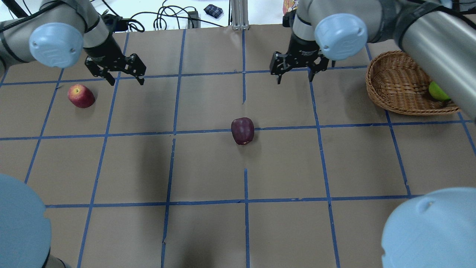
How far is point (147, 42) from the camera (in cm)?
108.2
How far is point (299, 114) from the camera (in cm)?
90.1
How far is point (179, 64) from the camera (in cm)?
101.9
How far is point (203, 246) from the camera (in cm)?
74.1
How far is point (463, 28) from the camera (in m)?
0.355
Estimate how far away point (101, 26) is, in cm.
58.5
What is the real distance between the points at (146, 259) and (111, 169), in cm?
31.0
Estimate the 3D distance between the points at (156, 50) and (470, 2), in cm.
130.5
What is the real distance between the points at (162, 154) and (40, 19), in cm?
50.3
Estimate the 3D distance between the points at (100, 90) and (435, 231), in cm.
107.0
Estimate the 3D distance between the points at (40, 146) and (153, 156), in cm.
40.9
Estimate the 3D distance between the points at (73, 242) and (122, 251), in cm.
15.6
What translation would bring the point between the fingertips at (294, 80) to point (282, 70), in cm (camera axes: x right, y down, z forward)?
-4.5, -1.3, -5.8
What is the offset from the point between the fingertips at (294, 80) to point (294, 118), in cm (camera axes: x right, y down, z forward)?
3.3, 10.2, 15.0
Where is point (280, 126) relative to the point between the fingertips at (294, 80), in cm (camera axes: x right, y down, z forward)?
-1.6, 13.0, 13.8
